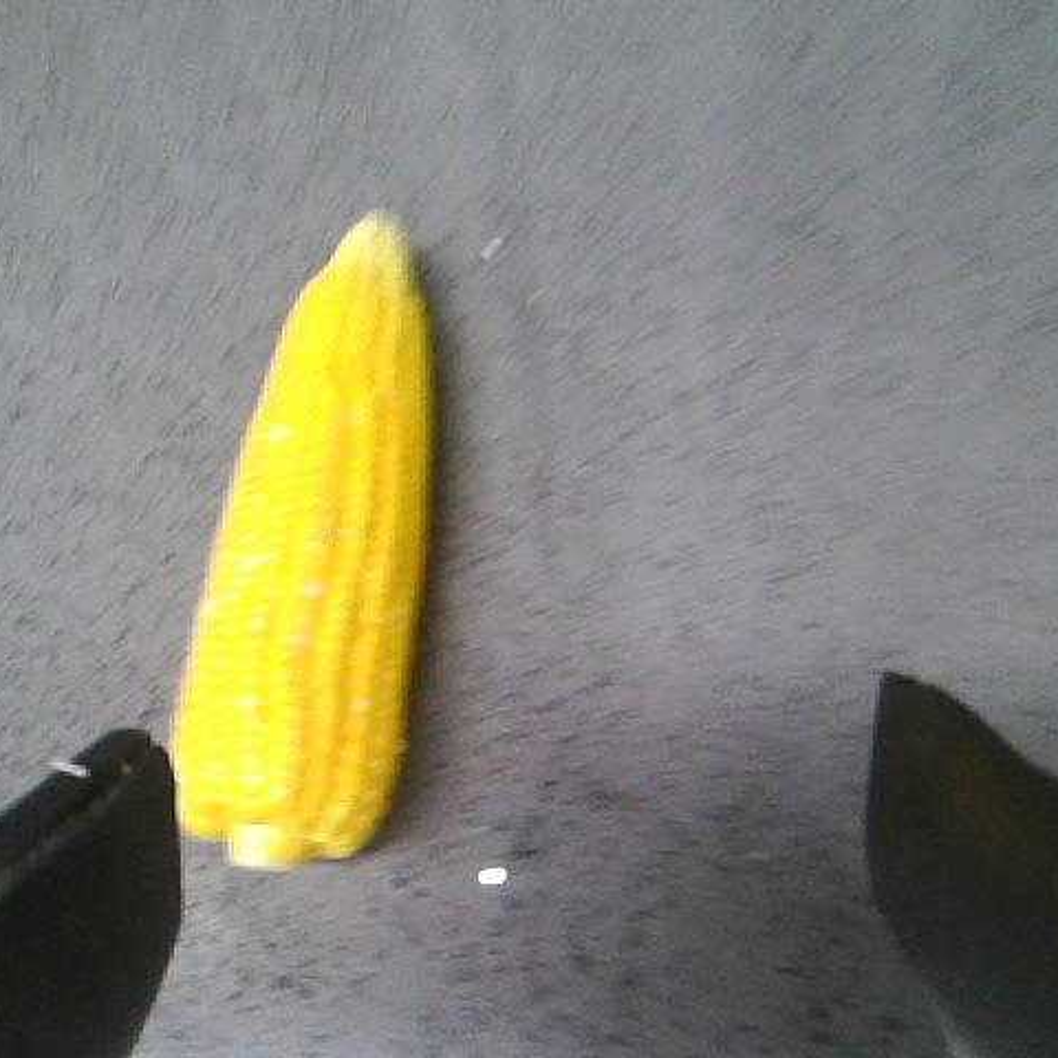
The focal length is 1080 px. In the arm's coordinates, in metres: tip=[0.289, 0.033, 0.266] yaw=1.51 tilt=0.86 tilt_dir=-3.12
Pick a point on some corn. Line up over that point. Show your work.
Corn: at (292, 704)
Spot straight below the gripper: (604, 958)
Error right in the picture ≈ -0.062 m
Error up in the picture ≈ 0.047 m
Picture right, in the arm's axes = (cos(yaw), sin(yaw)) = (cos(1.51), sin(1.51)) = (0.061, 0.998)
Picture up, in the arm's axes = (-sin(yaw), cos(yaw)) = (-0.998, 0.061)
Move = error right × picture right + error up × picture up = -0.062 × (0.061, 0.998) + 0.047 × (-0.998, 0.061) = (-0.051, -0.059) m
Target = tip + move = (0.289, 0.033) + (-0.051, -0.059) = (0.238, -0.026) m
Distance to move = √((-0.051)² + (-0.059)²) = 0.078 m
Lined up before moving (within 0.02 m)? 0.078 ≥ 0.02, so no
